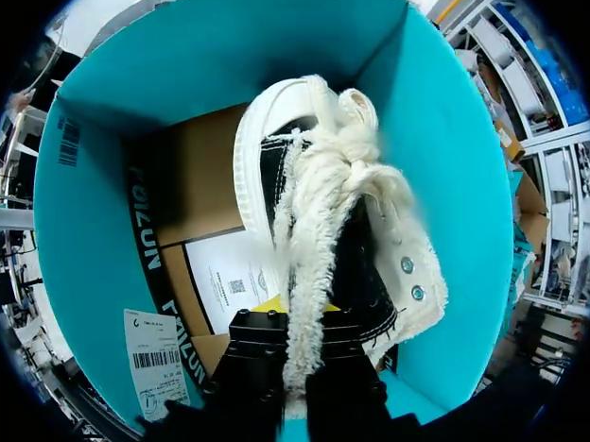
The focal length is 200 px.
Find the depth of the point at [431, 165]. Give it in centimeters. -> Roughly 11.8 centimeters from the viewpoint.
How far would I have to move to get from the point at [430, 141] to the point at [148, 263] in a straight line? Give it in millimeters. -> approx 273 millimeters
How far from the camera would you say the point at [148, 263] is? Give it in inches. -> Roughly 6.4 inches.
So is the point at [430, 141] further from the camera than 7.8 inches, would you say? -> no
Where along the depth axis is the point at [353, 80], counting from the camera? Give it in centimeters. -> Depth: 17.9 centimeters.
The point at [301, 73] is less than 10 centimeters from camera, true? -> no
